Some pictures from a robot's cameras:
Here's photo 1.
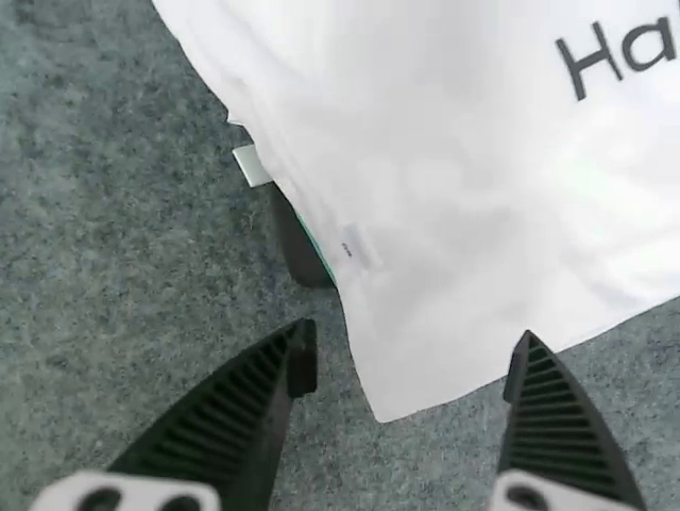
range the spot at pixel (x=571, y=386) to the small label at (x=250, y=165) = 109 mm
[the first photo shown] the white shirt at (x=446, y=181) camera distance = 144 mm
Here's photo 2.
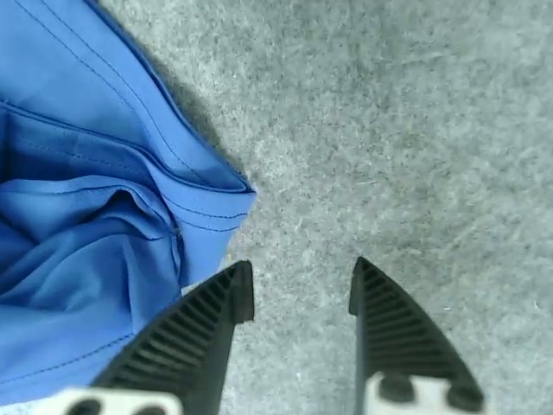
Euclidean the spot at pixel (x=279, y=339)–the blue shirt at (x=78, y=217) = 126 mm
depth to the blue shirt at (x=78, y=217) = 149 mm
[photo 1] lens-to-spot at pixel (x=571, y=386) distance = 101 mm
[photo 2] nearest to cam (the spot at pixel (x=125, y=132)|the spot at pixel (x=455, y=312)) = The spot at pixel (x=125, y=132)
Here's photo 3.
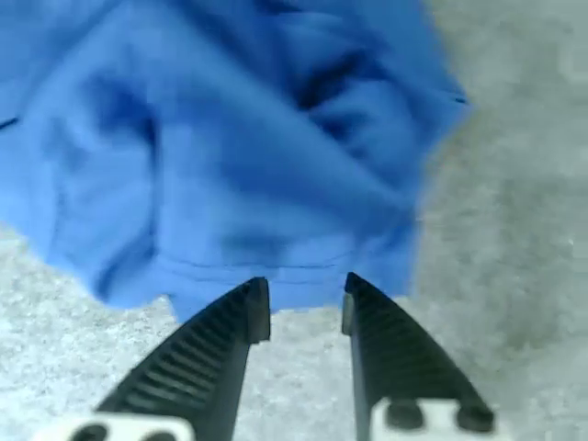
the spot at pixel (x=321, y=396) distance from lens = 224 mm
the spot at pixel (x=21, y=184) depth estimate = 160 mm
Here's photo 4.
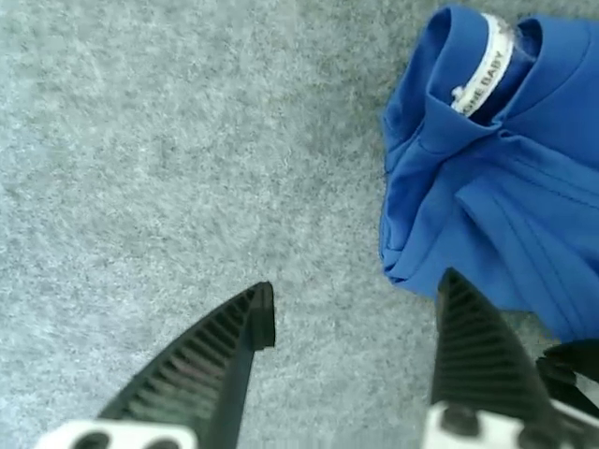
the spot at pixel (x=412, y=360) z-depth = 226 mm
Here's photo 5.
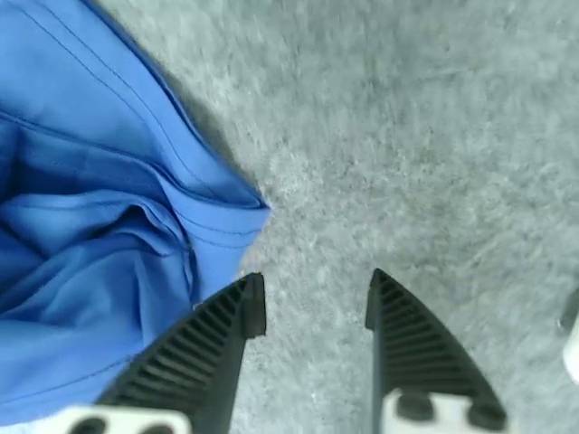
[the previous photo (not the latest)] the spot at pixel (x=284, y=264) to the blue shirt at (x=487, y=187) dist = 99 mm
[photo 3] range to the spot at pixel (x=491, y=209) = 179 mm
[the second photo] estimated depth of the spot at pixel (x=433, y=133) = 173 mm
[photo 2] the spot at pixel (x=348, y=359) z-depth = 227 mm
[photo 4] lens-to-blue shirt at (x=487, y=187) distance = 178 mm
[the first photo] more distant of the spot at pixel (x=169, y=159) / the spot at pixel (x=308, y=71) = The spot at pixel (x=169, y=159)
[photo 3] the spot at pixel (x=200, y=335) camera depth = 103 mm
